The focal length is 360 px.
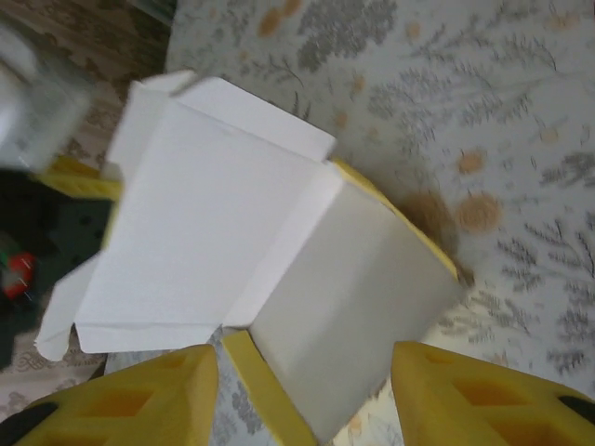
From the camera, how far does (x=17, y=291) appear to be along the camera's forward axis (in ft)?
0.440

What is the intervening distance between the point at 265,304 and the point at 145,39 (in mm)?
600

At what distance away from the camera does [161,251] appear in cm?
26.8

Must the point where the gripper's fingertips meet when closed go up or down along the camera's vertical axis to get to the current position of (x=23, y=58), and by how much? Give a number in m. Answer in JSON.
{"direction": "up", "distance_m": 0.085}

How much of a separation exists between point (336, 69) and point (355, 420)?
0.318 m

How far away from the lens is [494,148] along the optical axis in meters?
0.249

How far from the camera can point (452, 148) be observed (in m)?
0.269

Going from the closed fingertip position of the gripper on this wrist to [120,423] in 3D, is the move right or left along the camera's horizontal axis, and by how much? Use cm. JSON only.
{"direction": "left", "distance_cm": 3.0}

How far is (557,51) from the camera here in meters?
0.233

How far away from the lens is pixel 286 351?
13.34 inches

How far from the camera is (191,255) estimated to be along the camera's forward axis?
0.284 m

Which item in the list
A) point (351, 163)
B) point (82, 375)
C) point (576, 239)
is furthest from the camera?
point (82, 375)

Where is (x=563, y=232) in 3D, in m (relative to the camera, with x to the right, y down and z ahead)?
(0.158, 0.006, 0.215)

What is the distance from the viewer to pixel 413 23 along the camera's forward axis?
0.310 metres

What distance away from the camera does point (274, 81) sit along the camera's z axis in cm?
42.3

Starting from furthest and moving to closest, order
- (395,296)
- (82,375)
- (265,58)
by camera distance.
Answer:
(82,375) > (265,58) > (395,296)

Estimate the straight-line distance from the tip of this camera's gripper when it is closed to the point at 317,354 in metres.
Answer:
0.239

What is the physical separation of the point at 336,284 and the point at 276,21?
1.083 ft

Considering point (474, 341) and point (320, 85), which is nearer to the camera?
point (474, 341)

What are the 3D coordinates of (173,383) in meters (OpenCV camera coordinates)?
(-0.025, 0.031, 0.070)

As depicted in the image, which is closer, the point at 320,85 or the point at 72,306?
the point at 72,306

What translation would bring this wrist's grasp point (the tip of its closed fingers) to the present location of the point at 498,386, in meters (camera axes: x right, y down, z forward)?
(0.038, -0.004, -0.023)

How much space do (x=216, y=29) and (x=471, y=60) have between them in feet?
1.332

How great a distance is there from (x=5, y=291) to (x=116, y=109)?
62.0 cm

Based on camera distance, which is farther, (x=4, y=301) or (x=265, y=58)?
(x=265, y=58)

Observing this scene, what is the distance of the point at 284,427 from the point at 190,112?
0.259 meters

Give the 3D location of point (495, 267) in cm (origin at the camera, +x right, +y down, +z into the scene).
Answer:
(12.8, 2.9, 23.6)
